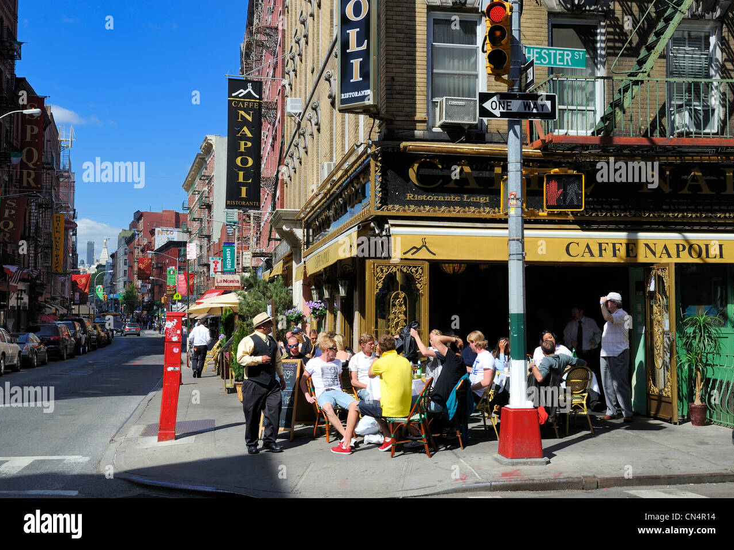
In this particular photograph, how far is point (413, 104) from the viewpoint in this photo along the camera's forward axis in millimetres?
12520

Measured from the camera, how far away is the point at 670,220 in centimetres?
1274

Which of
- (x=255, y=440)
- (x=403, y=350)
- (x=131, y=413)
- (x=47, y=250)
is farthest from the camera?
(x=47, y=250)

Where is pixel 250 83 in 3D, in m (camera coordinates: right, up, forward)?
(-4.95, 8.15, 29.92)

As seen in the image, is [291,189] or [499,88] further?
[291,189]

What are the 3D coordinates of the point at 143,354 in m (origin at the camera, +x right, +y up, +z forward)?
(-12.60, -4.49, 39.83)

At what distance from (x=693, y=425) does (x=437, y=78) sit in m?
7.35

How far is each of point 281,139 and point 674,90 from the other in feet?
74.7

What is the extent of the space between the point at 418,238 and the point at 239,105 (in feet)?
64.7

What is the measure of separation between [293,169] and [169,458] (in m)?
20.1

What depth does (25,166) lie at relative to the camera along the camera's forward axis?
45.0 m

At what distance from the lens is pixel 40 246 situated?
193 ft

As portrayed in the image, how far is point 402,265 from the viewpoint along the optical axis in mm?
11974

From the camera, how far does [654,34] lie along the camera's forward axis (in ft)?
40.7

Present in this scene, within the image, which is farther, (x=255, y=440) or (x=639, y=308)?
(x=639, y=308)

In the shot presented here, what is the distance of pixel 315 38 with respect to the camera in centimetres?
2157

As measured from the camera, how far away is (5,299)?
46.2 meters

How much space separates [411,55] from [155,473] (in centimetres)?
827

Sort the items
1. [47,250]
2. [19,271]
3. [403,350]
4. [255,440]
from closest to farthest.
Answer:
[255,440] < [403,350] < [19,271] < [47,250]

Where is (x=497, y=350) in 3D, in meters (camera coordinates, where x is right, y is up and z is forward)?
(2.25, -1.31, 12.17)

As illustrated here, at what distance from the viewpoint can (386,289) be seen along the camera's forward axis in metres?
12.4

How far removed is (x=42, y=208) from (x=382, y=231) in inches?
2239

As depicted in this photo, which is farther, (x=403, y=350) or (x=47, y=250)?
(x=47, y=250)
